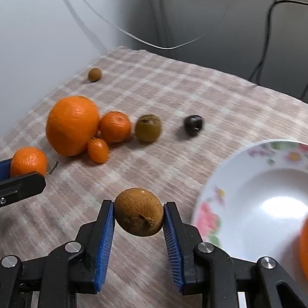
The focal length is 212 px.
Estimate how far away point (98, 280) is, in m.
0.07
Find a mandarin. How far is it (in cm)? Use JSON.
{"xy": [28, 162], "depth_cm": 15.3}
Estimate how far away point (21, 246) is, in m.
0.19
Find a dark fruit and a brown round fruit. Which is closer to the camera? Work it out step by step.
Dark fruit: pixel (193, 124), depth ≈ 23.2 cm
Brown round fruit: pixel (139, 216), depth ≈ 10.7 cm
Comparison: 10.7 < 23.2
Closer: brown round fruit
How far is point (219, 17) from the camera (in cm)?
35.8
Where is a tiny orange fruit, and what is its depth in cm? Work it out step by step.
Location: (98, 150)
Edges: (96, 139), (100, 164)
Span in the image = √((100 − 96)² + (164 − 139)²) = 25 px
True span ≈ 2.9 cm
Depth = focal length × true span ÷ span in the image = 212 × 2.9 ÷ 25 = 24.6 cm
